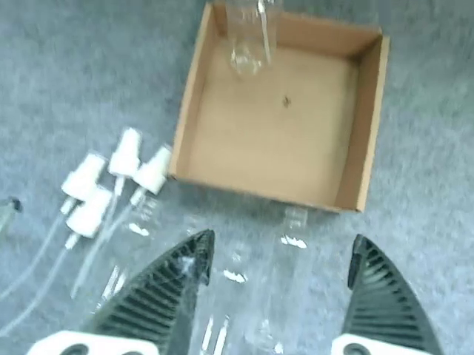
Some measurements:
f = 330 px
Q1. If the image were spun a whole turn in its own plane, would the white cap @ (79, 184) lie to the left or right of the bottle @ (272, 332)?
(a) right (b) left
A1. (b)

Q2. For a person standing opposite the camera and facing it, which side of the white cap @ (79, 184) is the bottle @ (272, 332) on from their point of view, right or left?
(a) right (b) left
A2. (b)

